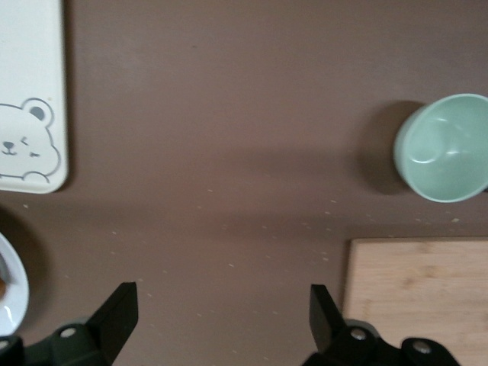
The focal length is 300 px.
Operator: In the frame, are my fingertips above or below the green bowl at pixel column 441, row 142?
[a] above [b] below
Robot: [b]
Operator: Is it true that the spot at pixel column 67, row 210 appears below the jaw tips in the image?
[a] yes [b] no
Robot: [b]
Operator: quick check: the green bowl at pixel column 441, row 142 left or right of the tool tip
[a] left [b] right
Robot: [b]
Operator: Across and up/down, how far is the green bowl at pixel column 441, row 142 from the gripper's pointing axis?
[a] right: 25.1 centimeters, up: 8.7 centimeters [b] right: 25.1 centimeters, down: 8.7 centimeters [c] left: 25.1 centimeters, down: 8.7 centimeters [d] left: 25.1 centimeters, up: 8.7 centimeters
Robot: [a]
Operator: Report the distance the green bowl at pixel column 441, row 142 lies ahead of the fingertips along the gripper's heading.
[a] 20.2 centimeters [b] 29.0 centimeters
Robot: [a]
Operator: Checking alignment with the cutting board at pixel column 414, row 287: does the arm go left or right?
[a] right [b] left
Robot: [a]
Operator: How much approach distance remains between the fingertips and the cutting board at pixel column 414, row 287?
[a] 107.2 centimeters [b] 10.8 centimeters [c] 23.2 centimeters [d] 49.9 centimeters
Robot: [c]
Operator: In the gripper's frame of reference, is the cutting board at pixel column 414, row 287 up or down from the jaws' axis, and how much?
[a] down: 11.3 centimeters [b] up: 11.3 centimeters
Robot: [a]
